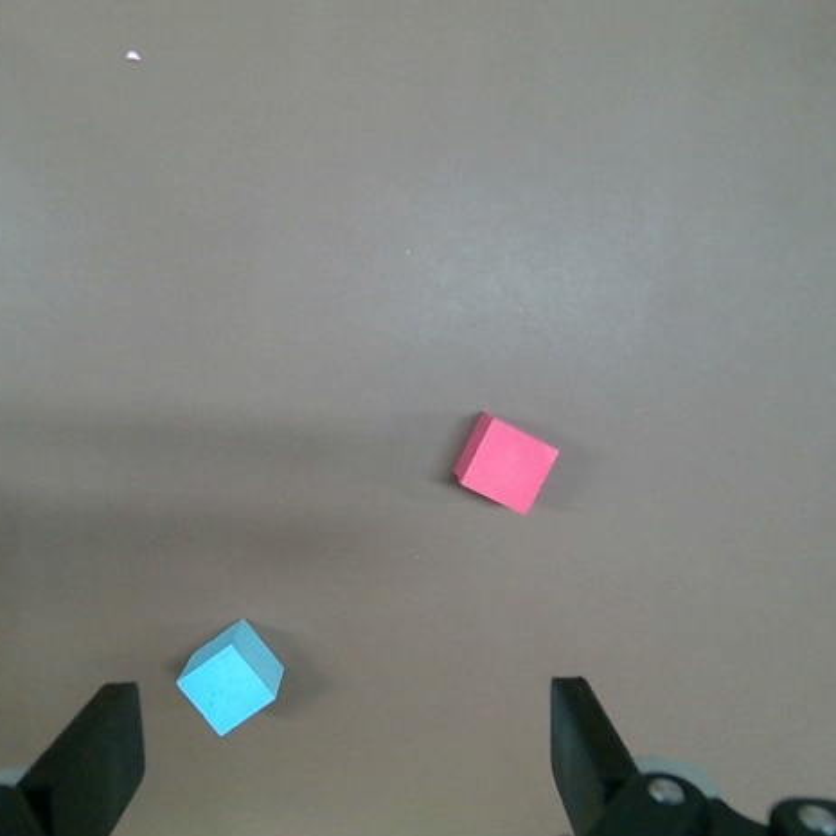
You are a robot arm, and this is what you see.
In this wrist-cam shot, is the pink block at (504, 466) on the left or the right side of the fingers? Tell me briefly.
Horizontally, the pink block at (504, 466) is offset from the gripper to the right.
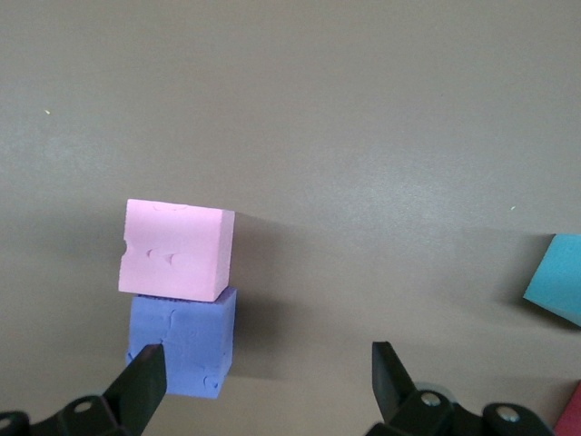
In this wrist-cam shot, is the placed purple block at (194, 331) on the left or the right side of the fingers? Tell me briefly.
Horizontally, the placed purple block at (194, 331) is offset from the gripper to the left.
